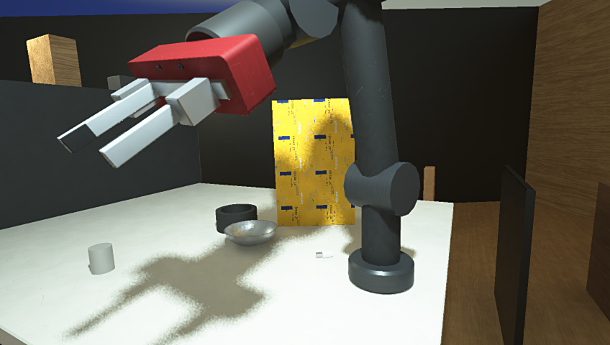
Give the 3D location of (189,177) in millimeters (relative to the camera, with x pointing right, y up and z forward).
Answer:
(-511, -24, 1349)

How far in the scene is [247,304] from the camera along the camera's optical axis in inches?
16.84

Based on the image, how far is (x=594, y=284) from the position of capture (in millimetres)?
1853

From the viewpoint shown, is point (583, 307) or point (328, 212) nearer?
point (328, 212)

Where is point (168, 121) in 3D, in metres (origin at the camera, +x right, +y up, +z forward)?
(-0.102, 0.038, 0.228)

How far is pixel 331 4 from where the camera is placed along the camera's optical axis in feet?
1.191

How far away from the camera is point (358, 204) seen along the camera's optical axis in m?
0.471

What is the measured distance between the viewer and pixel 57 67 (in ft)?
5.156

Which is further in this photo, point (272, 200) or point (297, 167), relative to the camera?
point (272, 200)

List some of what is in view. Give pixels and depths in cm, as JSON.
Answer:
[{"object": "bowl", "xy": [251, 231], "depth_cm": 69.9}, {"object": "box", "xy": [312, 161], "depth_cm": 73.1}, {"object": "cylinder", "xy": [101, 258], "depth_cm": 52.8}]

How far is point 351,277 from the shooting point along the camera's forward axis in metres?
0.473

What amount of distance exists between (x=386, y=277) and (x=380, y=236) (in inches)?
2.30

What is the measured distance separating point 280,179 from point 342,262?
10.64 inches

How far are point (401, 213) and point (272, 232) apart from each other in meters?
0.291

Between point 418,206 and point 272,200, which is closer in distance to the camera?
point 418,206

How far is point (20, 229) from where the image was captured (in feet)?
2.606

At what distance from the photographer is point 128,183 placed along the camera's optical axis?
110.0cm

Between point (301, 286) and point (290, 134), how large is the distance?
36.6cm
